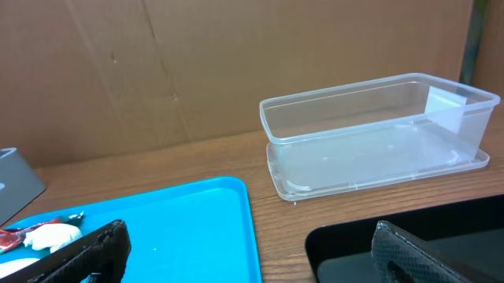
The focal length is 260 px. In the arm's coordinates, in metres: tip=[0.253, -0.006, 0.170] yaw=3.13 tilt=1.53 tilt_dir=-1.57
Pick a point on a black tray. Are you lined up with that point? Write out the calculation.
Black tray: at (461, 225)
Going straight down, the gripper lands: below the picture
Error right in the picture ≈ 0.203 m
Error up in the picture ≈ 0.138 m
Picture right, in the arm's axes = (cos(yaw), sin(yaw)) = (cos(3.13), sin(3.13)) = (-1.000, 0.012)
Picture up, in the arm's axes = (-sin(yaw), cos(yaw)) = (-0.012, -1.000)
Move = error right × picture right + error up × picture up = 0.203 × (-1.000, 0.012) + 0.138 × (-0.012, -1.000) = (-0.205, -0.136) m
Target = tip + move = (0.253, -0.006) + (-0.205, -0.136) = (0.048, -0.142) m
Distance to move = √((-0.205)² + (-0.136)²) = 0.246 m
Lined up (within 0.02 m)? 0.246 ≥ 0.02, so no
